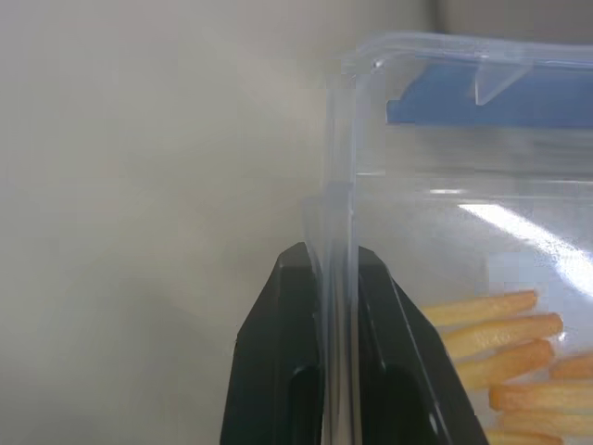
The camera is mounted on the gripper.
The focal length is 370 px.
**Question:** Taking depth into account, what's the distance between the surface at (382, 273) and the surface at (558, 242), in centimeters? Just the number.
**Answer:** 9.0

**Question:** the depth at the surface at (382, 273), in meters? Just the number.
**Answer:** 0.073

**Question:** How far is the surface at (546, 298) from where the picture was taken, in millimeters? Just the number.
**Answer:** 119

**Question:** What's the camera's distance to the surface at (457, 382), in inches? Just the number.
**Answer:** 2.4

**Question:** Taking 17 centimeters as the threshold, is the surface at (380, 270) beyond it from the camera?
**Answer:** nope

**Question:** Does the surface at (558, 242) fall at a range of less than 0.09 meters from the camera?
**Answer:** nope

